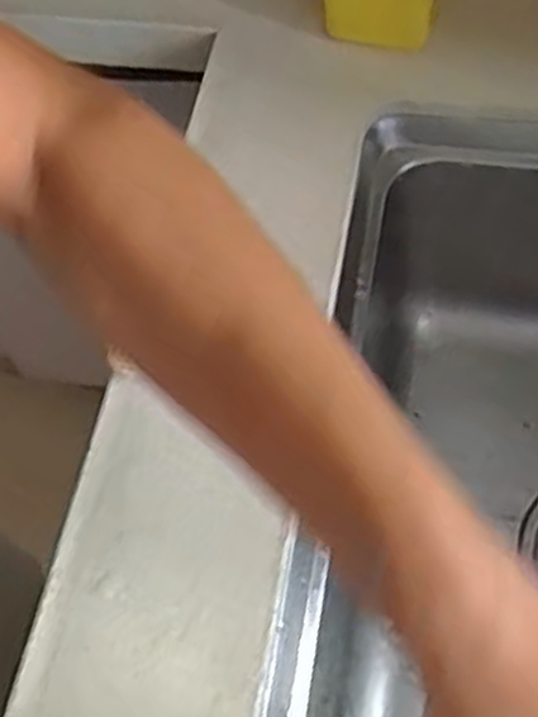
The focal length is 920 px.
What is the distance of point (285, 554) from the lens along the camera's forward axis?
46.1cm

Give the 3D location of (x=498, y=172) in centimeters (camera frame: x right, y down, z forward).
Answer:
(15.3, -12.5, 60.6)

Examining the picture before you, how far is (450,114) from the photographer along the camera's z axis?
59.3 centimetres

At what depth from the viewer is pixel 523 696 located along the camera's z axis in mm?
209

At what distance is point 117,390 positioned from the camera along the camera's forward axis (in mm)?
507

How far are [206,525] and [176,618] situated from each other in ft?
0.150

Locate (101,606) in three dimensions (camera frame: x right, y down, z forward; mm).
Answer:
(-81, 117, 462)

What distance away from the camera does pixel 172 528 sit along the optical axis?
18.71 inches

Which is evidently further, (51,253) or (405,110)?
(405,110)

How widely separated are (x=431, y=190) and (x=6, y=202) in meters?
0.386

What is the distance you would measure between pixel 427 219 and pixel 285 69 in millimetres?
145

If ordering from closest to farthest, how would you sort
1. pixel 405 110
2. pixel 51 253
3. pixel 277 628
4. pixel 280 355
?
pixel 280 355
pixel 51 253
pixel 277 628
pixel 405 110

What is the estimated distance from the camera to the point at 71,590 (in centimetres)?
46.7

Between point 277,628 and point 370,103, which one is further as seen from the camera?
point 370,103

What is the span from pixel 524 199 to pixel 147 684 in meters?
0.389

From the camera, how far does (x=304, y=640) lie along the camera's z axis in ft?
1.577

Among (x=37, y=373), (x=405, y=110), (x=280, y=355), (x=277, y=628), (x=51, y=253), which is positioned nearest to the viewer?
(x=280, y=355)

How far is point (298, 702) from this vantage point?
0.476m

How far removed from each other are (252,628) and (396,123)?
33.1 centimetres

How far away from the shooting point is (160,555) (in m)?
0.470

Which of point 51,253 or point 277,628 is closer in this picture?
point 51,253

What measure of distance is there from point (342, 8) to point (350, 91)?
0.181 feet

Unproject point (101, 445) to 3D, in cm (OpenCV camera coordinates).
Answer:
(-8.9, 4.5, 50.0)
